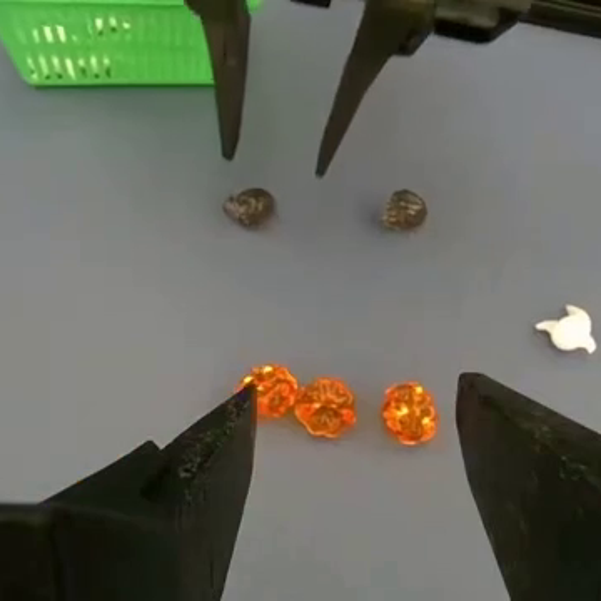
Q: which way does the green tray near 99,42 need to move to get to the orange translucent pumpkin bead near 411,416? left or right?
a: right b: left
A: a: right
Q: In camera depth, does carrying the green tray near 99,42 to the orange translucent pumpkin bead take it farther from the lens or closer to the lens?
a: farther b: closer
A: b: closer
Q: Is the orange translucent pumpkin bead too wide to fit between the fingers when they open to 1cm?
a: No b: Yes
A: b: Yes
Q: With the green tray near 99,42 as the reference, is the orange translucent pumpkin bead down or up on screen?
a: up b: down
A: b: down
